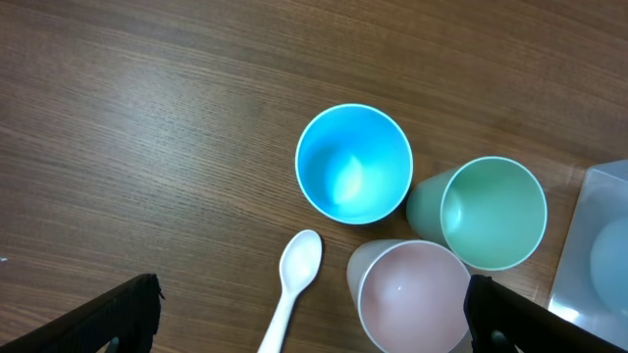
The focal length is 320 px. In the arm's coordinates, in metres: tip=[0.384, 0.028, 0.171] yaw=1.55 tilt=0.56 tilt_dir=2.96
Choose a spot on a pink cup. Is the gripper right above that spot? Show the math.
Pink cup: pixel (408, 276)
Spot straight below the gripper: (292, 237)
Error right in the picture ≈ 0.093 m
Error up in the picture ≈ -0.029 m
Picture right, in the arm's axes = (cos(yaw), sin(yaw)) = (cos(1.55), sin(1.55)) = (0.021, 1.000)
Picture up, in the arm's axes = (-sin(yaw), cos(yaw)) = (-1.000, 0.021)
Move = error right × picture right + error up × picture up = 0.093 × (0.021, 1.000) + (-0.029) × (-1.000, 0.021) = (0.031, 0.092) m
New position = tip + move = (0.384, 0.028) + (0.031, 0.092) = (0.415, 0.120) m
Length of the move = √(0.031² + 0.092²) = 0.097 m
Lined up (within 0.02 m)? 0.097 ≥ 0.02, so no
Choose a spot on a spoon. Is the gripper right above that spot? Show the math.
Spoon: pixel (299, 263)
Spot straight below the gripper: (292, 237)
Error right in the picture ≈ 0.006 m
Error up in the picture ≈ -0.022 m
Picture right, in the arm's axes = (cos(yaw), sin(yaw)) = (cos(1.55), sin(1.55)) = (0.021, 1.000)
Picture up, in the arm's axes = (-sin(yaw), cos(yaw)) = (-1.000, 0.021)
Move = error right × picture right + error up × picture up = 0.006 × (0.021, 1.000) + (-0.022) × (-1.000, 0.021) = (0.022, 0.006) m
New position = tip + move = (0.384, 0.028) + (0.022, 0.006) = (0.406, 0.034) m
Length of the move = √(0.022² + 0.006²) = 0.023 m
Lined up (within 0.02 m)? 0.023 ≥ 0.02, so no
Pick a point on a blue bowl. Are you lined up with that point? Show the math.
Blue bowl: pixel (354, 152)
Spot straight below the gripper: (292, 237)
Error right in the picture ≈ 0.053 m
Error up in the picture ≈ 0.073 m
Picture right, in the arm's axes = (cos(yaw), sin(yaw)) = (cos(1.55), sin(1.55)) = (0.021, 1.000)
Picture up, in the arm's axes = (-sin(yaw), cos(yaw)) = (-1.000, 0.021)
Move = error right × picture right + error up × picture up = 0.053 × (0.021, 1.000) + 0.073 × (-1.000, 0.021) = (-0.072, 0.055) m
New position = tip + move = (0.384, 0.028) + (-0.072, 0.055) = (0.312, 0.083) m
Length of the move = √((-0.072)² + 0.055²) = 0.091 m
Lined up (within 0.02 m)? 0.091 ≥ 0.02, so no
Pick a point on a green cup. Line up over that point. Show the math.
Green cup: pixel (478, 205)
Spot straight below the gripper: (292, 237)
Error right in the picture ≈ 0.159 m
Error up in the picture ≈ 0.027 m
Picture right, in the arm's axes = (cos(yaw), sin(yaw)) = (cos(1.55), sin(1.55)) = (0.021, 1.000)
Picture up, in the arm's axes = (-sin(yaw), cos(yaw)) = (-1.000, 0.021)
Move = error right × picture right + error up × picture up = 0.159 × (0.021, 1.000) + 0.027 × (-1.000, 0.021) = (-0.024, 0.160) m
New position = tip + move = (0.384, 0.028) + (-0.024, 0.160) = (0.360, 0.188) m
Length of the move = √((-0.024)² + 0.160²) = 0.162 m
Lined up before the move (within 0.02 m)? 0.162 ≥ 0.02, so no
